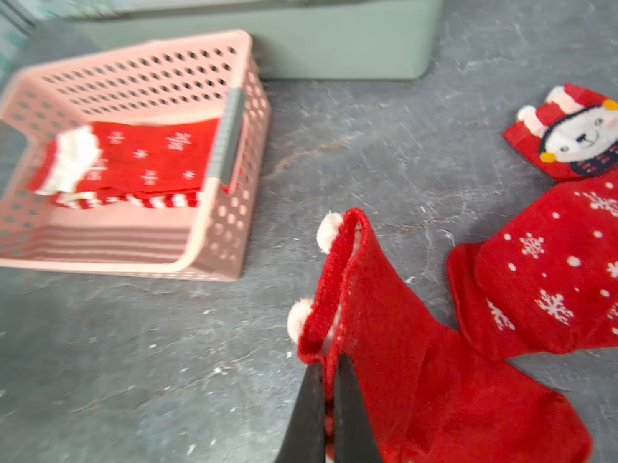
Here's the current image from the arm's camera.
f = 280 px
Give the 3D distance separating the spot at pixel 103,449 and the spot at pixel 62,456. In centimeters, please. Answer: About 4.2cm.
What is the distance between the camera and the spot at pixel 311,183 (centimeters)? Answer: About 28.4cm.
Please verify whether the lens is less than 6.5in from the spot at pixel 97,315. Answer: No.
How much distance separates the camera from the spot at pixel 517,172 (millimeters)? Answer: About 233mm.
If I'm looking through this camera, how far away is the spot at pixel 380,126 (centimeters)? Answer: About 28.5cm.
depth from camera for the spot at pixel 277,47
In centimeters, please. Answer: About 28.4cm.
